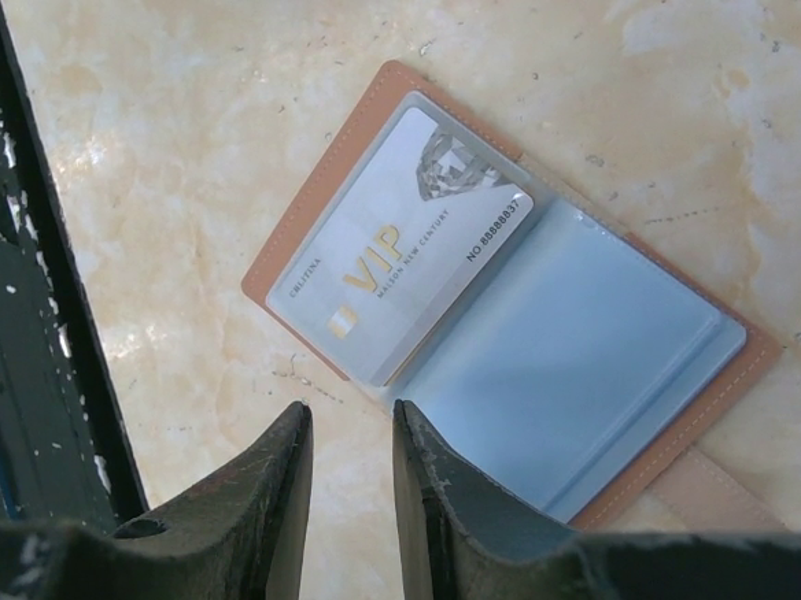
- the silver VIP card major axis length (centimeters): 9.2
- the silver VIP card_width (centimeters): 5.7
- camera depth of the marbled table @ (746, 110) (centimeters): 17.8
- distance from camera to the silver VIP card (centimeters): 20.6
